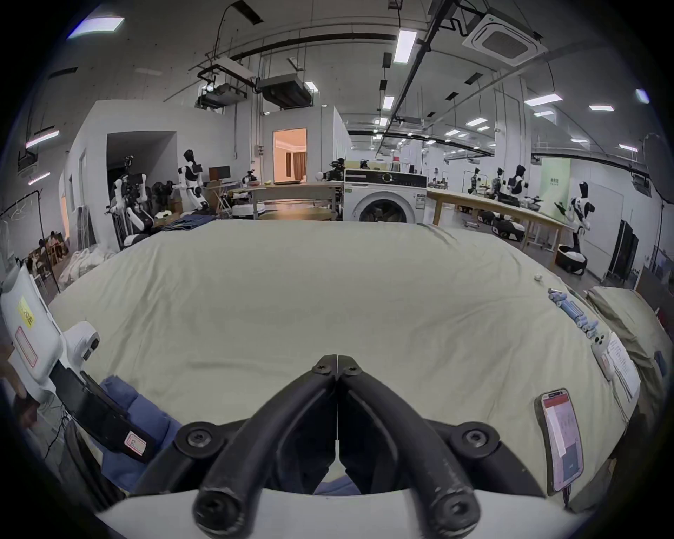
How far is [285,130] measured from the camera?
5176mm

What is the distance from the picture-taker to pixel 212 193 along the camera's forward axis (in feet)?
12.456

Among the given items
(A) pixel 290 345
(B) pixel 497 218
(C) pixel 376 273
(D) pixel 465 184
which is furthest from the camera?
(D) pixel 465 184

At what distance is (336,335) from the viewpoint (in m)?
0.289

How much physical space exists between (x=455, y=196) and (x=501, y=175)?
438.9cm

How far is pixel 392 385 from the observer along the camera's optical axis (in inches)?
8.31

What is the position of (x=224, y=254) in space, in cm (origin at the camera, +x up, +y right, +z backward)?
(4.7, -35.2, -56.2)

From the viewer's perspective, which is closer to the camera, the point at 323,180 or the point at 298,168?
the point at 323,180

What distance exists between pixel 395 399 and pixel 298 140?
23.367 ft

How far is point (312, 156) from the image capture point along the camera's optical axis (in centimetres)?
550.6

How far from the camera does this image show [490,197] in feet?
13.278

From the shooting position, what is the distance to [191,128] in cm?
328.2

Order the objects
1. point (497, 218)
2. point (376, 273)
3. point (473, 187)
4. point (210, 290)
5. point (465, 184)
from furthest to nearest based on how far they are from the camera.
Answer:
point (465, 184) > point (473, 187) > point (497, 218) > point (376, 273) > point (210, 290)

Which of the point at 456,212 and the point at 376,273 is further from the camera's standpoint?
the point at 456,212

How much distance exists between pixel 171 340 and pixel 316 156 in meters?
6.380

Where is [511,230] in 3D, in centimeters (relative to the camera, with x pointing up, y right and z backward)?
(75.1, 336.4, -282.9)

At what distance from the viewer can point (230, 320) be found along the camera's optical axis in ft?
0.999

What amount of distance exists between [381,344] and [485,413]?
17.8 centimetres

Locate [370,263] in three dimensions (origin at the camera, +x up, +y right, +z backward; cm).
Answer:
(1.7, 8.8, -51.7)

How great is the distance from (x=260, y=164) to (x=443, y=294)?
22.197 ft

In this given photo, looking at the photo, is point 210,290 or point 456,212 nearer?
point 210,290

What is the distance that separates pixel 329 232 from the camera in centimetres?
77.2

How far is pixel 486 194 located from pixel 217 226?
265.31 inches
